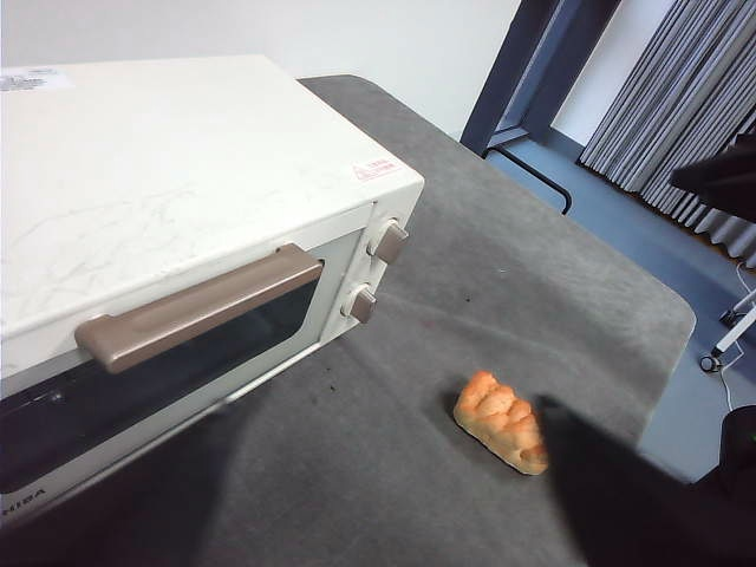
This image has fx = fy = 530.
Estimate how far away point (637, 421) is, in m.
0.627
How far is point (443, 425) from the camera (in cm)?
51.9
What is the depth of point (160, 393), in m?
0.351
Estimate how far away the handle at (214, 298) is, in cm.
28.7
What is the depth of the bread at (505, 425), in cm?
50.5
